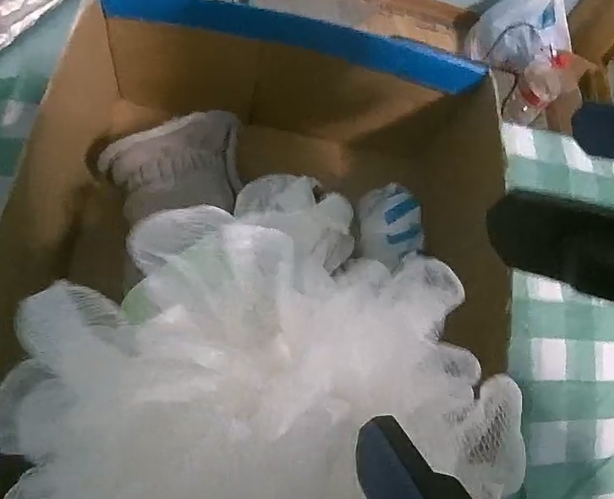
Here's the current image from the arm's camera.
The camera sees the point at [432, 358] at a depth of 147 mm.
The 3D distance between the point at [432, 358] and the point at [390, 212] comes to 154 mm.
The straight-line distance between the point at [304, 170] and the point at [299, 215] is 91 mm.
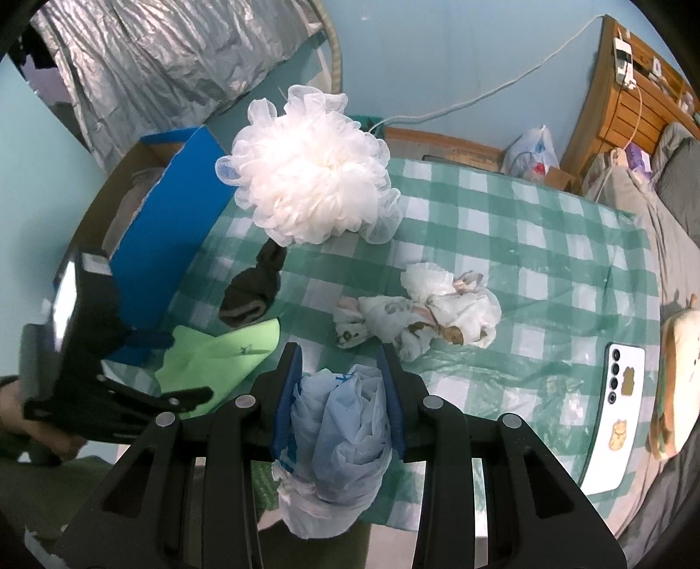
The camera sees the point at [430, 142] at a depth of 1182 mm.
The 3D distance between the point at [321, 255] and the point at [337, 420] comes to 205 mm.
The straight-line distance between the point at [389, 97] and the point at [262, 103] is 1135 mm.
